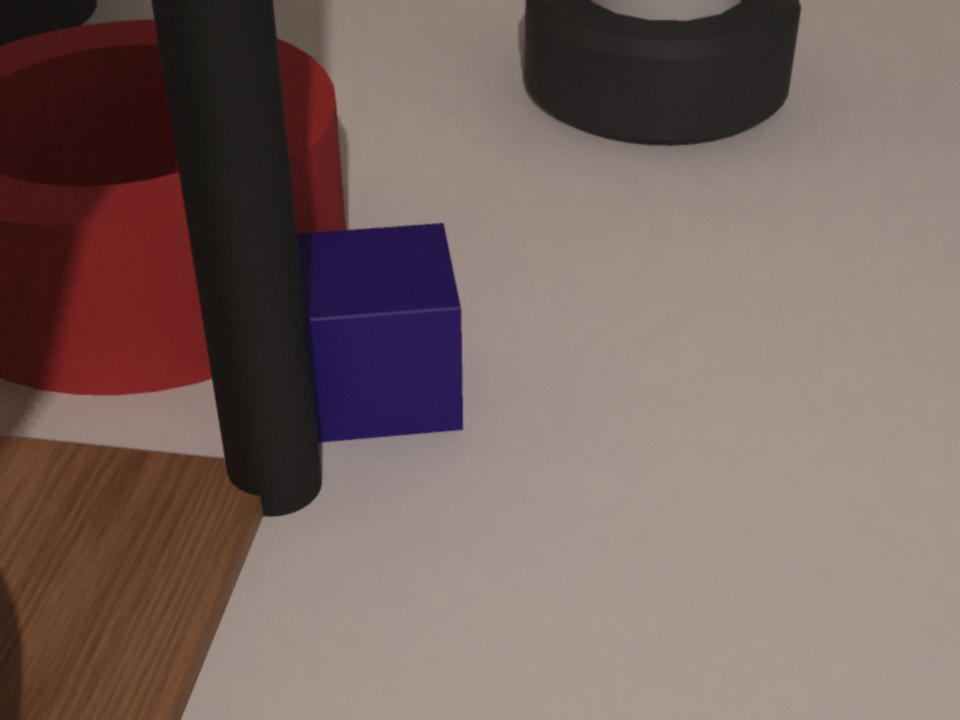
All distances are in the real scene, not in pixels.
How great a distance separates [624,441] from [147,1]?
299 millimetres

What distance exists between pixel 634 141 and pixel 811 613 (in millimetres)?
192

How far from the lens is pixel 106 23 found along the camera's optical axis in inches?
14.97

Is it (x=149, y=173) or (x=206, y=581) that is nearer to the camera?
(x=206, y=581)

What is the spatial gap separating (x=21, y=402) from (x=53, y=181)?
0.083 metres

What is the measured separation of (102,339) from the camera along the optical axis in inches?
12.41

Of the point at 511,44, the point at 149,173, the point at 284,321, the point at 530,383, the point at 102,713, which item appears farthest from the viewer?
the point at 511,44

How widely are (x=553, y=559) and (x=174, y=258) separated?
0.109 meters

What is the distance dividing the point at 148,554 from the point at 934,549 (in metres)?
0.163

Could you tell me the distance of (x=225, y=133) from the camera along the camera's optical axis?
0.236 m

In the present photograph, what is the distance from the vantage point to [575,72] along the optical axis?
415mm

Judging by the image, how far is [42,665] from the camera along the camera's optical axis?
25.3 centimetres

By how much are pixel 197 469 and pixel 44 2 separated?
0.826 feet

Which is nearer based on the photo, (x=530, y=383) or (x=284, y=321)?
(x=284, y=321)

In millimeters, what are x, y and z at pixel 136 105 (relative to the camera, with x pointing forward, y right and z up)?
(380, -96, 71)

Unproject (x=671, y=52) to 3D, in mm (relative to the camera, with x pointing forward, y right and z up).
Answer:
(400, 57, 91)

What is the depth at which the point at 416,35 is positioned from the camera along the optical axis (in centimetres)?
48.7

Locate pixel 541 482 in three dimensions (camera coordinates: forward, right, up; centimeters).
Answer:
(30.1, 1.4, -2.7)

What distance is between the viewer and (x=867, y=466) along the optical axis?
0.999 feet

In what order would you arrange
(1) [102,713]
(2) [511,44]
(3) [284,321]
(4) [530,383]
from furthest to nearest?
(2) [511,44]
(4) [530,383]
(3) [284,321]
(1) [102,713]

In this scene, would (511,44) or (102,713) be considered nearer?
(102,713)

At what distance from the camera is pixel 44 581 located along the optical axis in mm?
270

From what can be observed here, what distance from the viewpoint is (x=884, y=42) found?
0.481 meters
